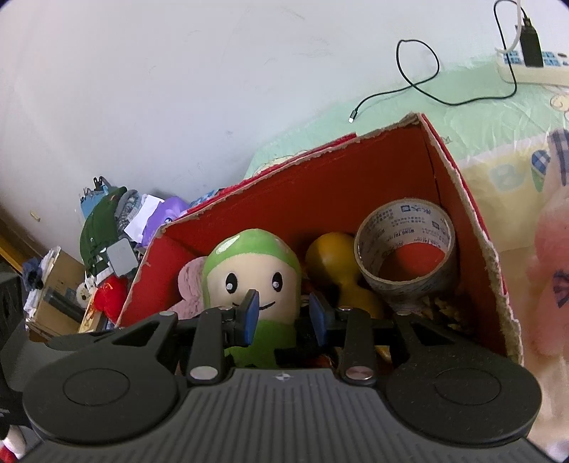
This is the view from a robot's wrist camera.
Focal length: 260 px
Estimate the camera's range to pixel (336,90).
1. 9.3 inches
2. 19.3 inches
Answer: 2
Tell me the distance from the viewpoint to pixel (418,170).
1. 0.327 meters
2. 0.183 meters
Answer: 2
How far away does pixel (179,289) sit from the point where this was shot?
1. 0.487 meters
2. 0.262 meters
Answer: 2
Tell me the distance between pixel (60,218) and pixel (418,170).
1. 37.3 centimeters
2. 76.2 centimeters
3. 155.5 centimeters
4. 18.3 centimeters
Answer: 3
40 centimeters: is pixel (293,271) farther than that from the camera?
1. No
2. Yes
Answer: 1
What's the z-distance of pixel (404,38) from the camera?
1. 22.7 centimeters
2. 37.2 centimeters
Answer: 2
